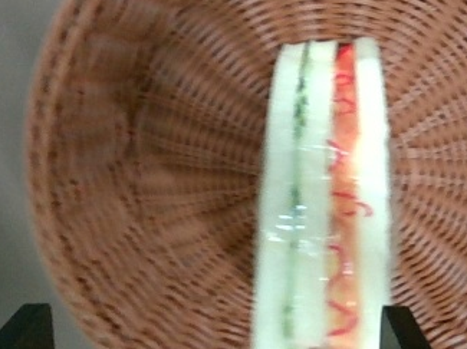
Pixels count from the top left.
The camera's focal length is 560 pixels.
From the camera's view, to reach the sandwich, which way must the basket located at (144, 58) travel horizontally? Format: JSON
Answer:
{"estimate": "right"}
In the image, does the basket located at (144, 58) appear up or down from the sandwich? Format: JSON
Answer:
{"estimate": "up"}
